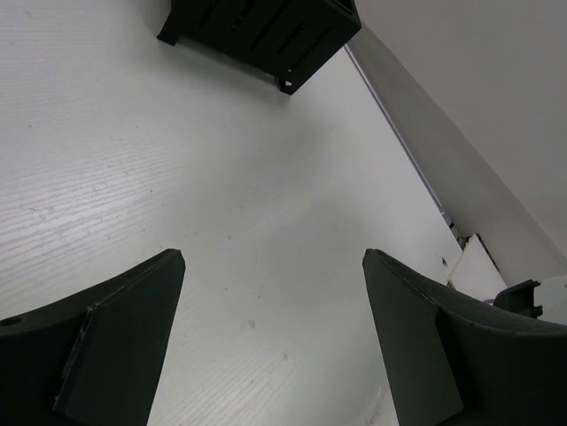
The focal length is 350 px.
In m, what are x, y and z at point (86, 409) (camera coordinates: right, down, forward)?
(-0.046, 0.044, 0.079)

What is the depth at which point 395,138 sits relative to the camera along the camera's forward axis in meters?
0.65

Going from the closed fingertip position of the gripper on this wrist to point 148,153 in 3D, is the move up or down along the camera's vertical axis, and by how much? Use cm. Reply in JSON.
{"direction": "up", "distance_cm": 7.4}

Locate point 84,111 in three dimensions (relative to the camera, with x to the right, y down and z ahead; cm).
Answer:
(-16.9, -8.9, 28.9)

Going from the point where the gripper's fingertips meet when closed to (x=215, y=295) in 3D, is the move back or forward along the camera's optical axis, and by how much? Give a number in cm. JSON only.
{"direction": "forward", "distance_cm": 15.4}

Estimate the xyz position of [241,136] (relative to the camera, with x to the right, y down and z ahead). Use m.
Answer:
(-0.051, -0.093, 0.395)

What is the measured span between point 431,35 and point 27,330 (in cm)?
73.6

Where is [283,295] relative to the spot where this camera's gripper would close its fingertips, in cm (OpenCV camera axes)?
(0.3, 6.1, 20.1)

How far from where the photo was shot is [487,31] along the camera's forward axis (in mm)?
580

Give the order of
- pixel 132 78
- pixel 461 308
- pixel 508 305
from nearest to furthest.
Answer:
pixel 461 308 < pixel 132 78 < pixel 508 305

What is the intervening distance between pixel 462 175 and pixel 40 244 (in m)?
0.69

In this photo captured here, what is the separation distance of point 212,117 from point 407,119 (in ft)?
1.54

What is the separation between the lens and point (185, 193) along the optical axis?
12.67 inches

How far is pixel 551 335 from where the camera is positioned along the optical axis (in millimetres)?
47

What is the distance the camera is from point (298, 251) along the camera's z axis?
38.5cm

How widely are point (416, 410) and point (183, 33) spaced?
0.40m

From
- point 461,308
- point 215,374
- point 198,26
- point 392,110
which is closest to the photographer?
point 461,308

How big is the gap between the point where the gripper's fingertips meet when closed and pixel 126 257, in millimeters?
168

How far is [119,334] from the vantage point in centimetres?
9.3

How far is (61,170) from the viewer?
261 millimetres

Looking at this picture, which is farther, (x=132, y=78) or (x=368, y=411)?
(x=368, y=411)

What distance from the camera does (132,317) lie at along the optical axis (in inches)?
3.98

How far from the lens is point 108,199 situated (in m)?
0.28

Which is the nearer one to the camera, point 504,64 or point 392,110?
point 504,64

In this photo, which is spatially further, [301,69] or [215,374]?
[301,69]

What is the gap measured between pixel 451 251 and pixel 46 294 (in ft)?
1.99

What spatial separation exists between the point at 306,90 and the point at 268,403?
0.41 meters
